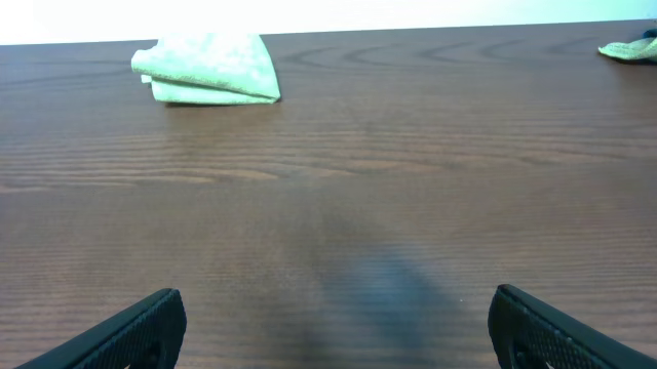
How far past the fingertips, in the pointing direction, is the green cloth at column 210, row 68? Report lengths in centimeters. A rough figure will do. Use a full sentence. The fingertips would draw even with the green cloth at column 210, row 68 after a forward move of 33 centimeters.
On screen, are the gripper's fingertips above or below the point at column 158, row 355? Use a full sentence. The gripper's fingertips appear above the point at column 158, row 355 in the image.
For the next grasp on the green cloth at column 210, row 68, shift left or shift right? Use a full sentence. With respect to the fingers, the green cloth at column 210, row 68 is located on the left.
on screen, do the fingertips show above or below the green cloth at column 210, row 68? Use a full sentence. In the picture, the fingertips are below the green cloth at column 210, row 68.
